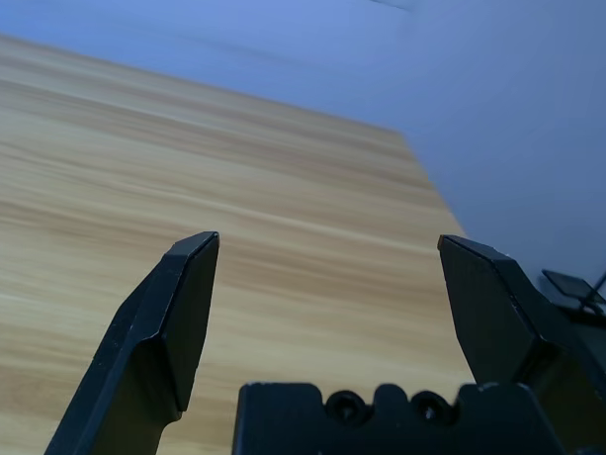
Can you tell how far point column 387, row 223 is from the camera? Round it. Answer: 23 inches
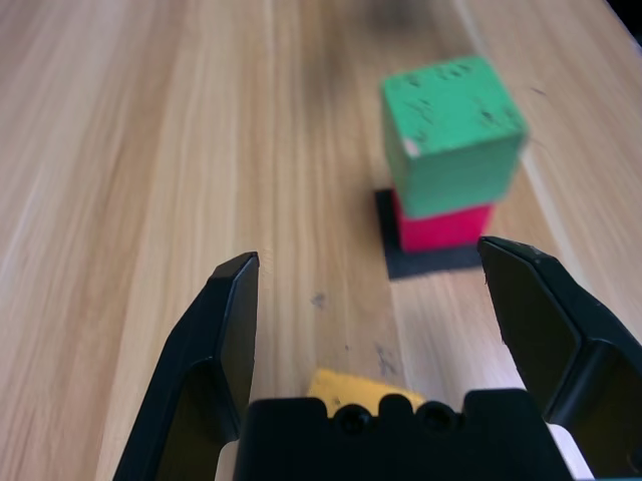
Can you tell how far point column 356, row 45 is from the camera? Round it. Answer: 11 inches
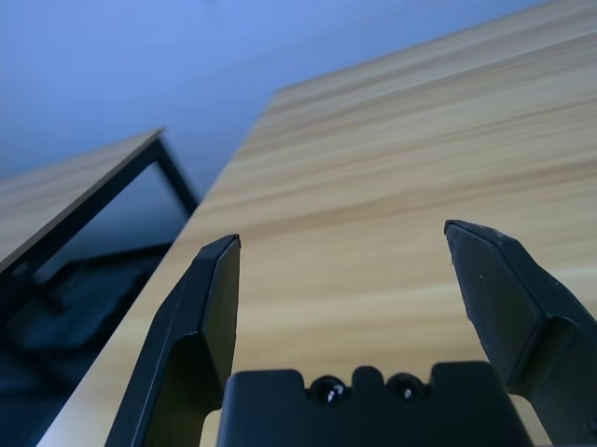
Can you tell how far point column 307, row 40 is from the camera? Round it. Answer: 37 inches
